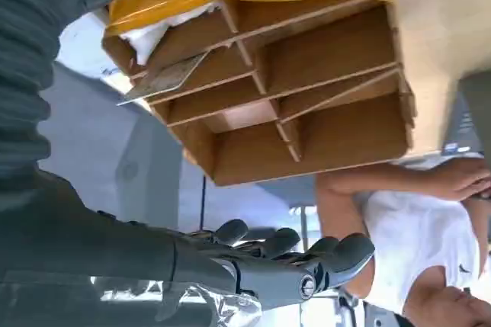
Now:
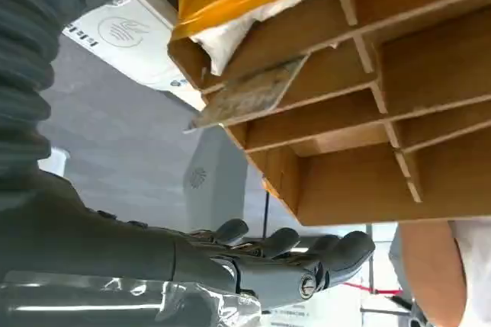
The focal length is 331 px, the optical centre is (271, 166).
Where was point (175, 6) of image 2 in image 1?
[108, 12]
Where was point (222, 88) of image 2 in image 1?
[146, 74]
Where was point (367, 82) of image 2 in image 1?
[249, 72]
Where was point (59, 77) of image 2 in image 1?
out of view
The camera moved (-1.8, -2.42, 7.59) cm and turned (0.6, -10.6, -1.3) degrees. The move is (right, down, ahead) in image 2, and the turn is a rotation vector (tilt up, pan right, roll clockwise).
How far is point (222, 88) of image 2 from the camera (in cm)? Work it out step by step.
Match in image 1: (146, 74)
Lens distortion: small
With the camera's turn undone = (146, 74) rotated by (-0.6, 10.6, 1.3) degrees = (214, 80)
Disparity in x = 214 - 222 = -8 px, too small to triangulate
Depth ≈ 19.5 cm
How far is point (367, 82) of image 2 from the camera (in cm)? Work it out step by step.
Match in image 1: (249, 72)
Lens distortion: small
With the camera's turn undone = (249, 72) rotated by (-0.6, 10.6, 1.3) degrees = (313, 75)
Disparity in x = 313 - 367 = -54 px
Pixels from centre = 313 - 271 = 42 px
Depth = (focal length · move right - pixels from centre · move ahead) / disparity = (331 · (-1.8) - 42 · 7.59) / (-54) = (-595.8 - 318.78) / (-54) = -914.58 / (-54) = 16.9 cm
